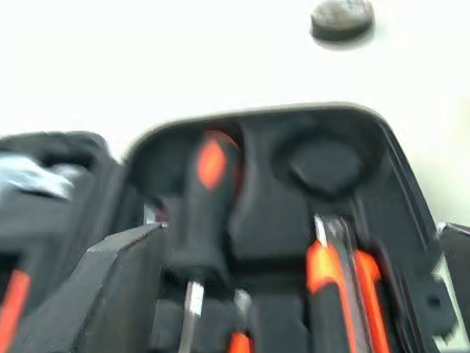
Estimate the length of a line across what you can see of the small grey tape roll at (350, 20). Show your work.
Real span ≈ 5.0 cm
Edges: (311, 20), (373, 20)
Span in the image = 373 - 311 = 62 px
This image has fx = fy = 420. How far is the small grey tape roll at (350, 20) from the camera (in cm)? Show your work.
Distance = focal length * real span / span in the image = 420 * 5.0 / 62 = 33.9 cm
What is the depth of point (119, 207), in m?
0.199
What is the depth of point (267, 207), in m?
0.188
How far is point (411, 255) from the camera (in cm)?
16.4
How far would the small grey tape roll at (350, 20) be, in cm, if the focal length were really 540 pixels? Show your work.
Distance = focal length * real span / span in the image = 540 * 5.0 / 62 = 43.5 cm
